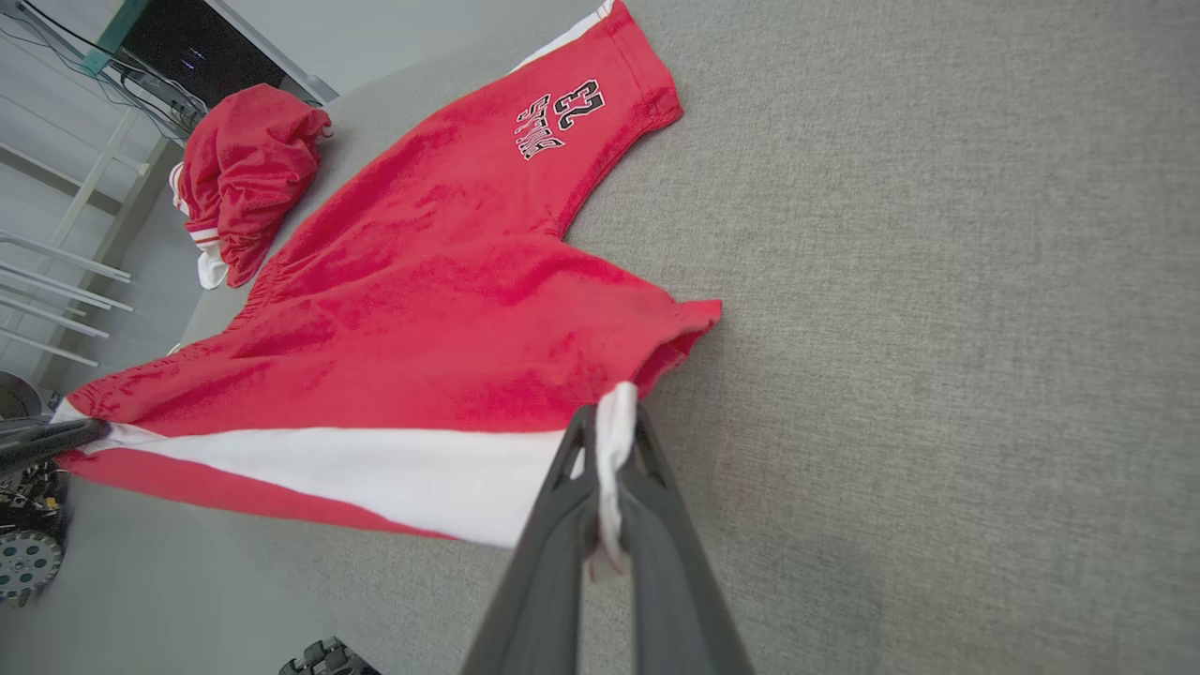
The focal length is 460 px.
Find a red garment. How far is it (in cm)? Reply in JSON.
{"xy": [251, 157], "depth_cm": 39.2}
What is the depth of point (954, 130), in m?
0.176
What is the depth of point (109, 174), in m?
1.855
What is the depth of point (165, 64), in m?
1.431
